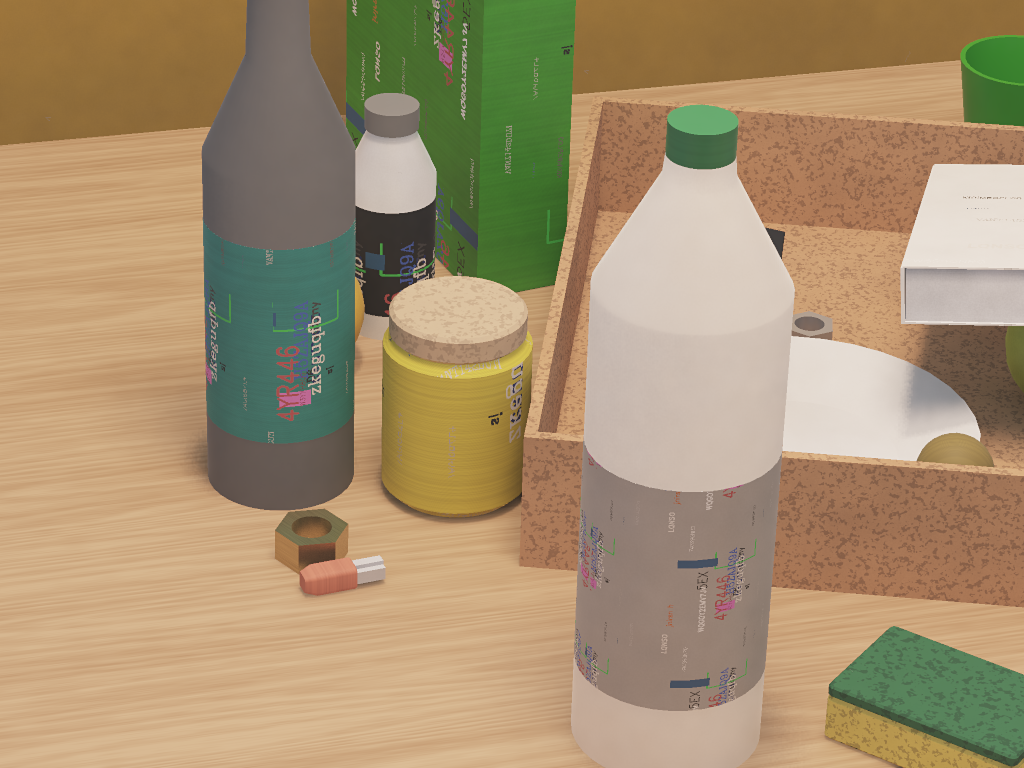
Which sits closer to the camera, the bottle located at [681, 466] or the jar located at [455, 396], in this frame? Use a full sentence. Between the bottle located at [681, 466] and the jar located at [455, 396], the one that comes first in depth is the bottle.
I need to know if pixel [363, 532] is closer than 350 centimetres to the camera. yes
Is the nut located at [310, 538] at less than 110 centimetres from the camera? no
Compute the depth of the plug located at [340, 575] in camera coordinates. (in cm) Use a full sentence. From the lens, the plug located at [340, 575] is about 165 centimetres away.
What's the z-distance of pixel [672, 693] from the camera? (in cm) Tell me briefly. The camera is separated from pixel [672, 693] by 151 centimetres.
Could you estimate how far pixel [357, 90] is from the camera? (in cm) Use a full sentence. From where the picture was taken, pixel [357, 90] is about 203 centimetres away.
